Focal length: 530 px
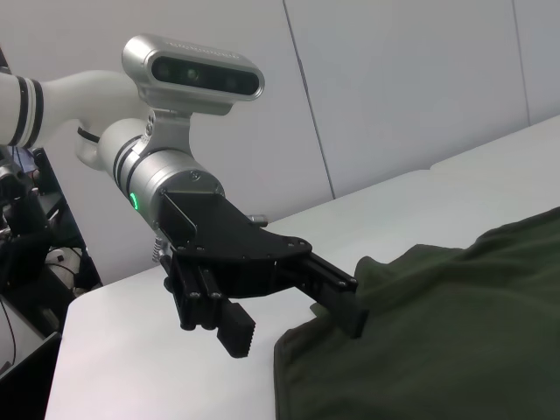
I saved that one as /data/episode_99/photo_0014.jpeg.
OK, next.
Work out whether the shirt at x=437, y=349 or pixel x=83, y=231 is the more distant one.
pixel x=83, y=231

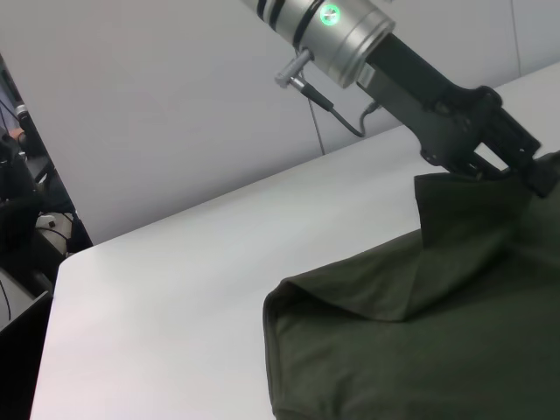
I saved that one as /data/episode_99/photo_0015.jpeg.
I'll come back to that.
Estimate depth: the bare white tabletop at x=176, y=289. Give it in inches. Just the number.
22.7

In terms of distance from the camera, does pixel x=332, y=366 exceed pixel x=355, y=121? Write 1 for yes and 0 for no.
0

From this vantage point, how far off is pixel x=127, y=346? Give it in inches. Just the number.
19.7

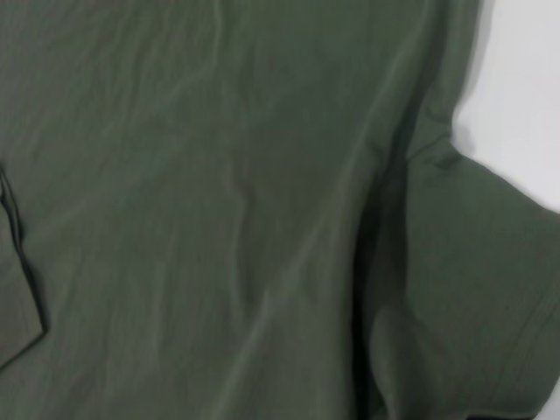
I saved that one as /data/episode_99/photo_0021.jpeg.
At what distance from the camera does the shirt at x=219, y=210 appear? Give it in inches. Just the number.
12.2

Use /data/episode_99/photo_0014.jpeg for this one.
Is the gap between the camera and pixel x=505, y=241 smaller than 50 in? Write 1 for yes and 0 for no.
1

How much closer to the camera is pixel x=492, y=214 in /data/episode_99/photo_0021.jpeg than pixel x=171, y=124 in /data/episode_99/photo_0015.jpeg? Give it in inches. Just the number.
22.1

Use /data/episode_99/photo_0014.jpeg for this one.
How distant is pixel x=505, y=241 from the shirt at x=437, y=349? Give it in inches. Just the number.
7.1

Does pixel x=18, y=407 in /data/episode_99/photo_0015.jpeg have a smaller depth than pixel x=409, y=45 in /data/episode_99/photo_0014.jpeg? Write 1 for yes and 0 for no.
1

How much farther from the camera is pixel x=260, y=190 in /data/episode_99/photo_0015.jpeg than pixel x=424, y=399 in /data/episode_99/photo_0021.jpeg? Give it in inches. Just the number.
22.7

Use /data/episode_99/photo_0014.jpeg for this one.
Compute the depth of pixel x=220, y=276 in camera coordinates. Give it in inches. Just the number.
11.7

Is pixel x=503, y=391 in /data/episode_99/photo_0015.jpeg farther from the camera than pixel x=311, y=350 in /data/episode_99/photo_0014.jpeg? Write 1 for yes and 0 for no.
0

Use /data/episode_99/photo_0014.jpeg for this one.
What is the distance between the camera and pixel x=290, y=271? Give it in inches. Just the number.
12.3

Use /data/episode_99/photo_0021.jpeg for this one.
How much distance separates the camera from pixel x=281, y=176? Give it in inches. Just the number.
11.6

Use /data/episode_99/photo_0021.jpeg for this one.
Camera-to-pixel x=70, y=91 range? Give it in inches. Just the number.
17.1

